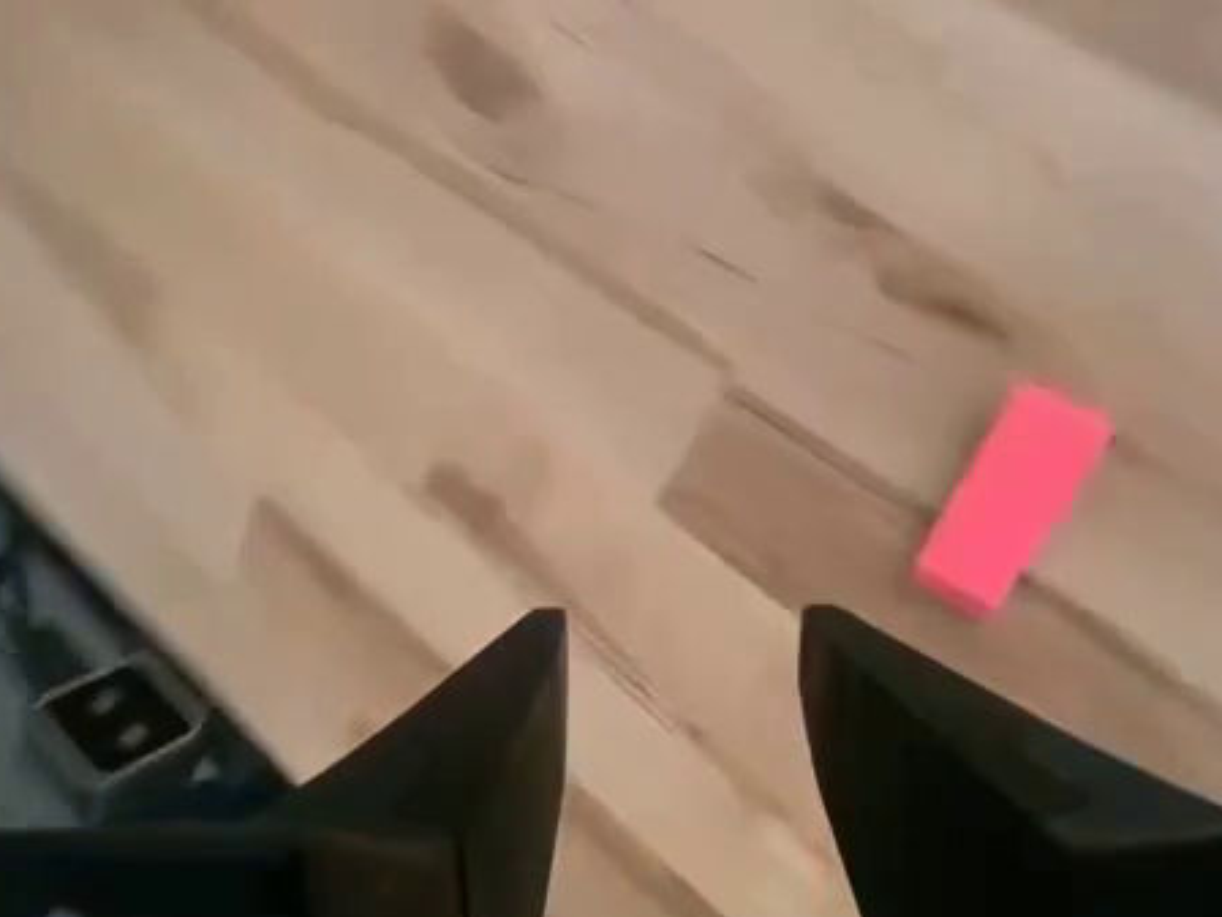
Tell me how wide the small pink eraser at pixel (1049, 436) is. (Unit: centimeters)

2

Next: overall length of the small pink eraser at pixel (1049, 436). (Unit: centimeters)

5

What is the depth value of the small pink eraser at pixel (1049, 436), in centimeters?

18

